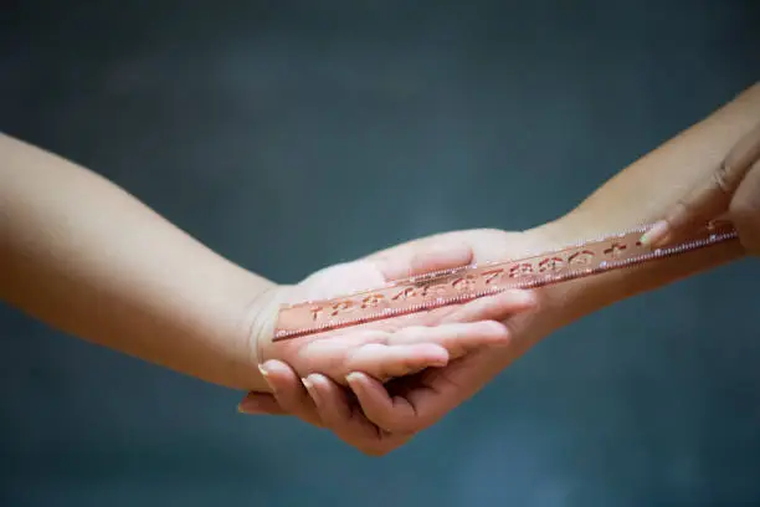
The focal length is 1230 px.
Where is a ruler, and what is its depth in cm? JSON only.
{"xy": [486, 281], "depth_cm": 56.7}
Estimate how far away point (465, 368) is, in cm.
58.3
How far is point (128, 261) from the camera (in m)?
0.59
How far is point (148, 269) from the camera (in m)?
0.59
